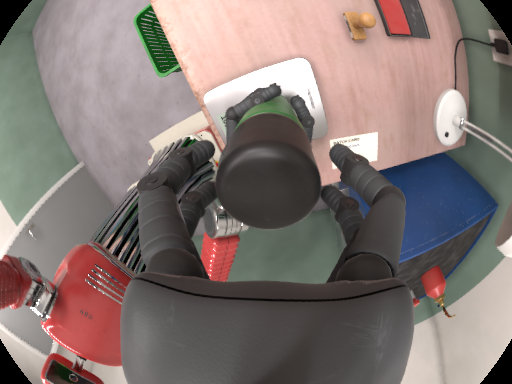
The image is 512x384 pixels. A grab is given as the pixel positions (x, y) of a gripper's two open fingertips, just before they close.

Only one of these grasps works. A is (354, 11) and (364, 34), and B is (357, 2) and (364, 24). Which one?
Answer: A

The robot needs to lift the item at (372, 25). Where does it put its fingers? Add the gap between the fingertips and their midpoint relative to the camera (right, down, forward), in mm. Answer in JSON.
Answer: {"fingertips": [[353, 10], [370, 34]], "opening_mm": 52, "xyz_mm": [183, -291, 164]}

